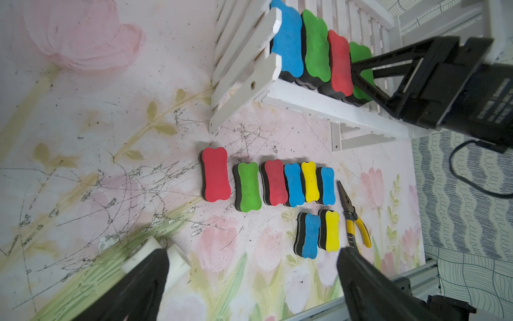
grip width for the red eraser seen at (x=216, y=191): 34 mm.
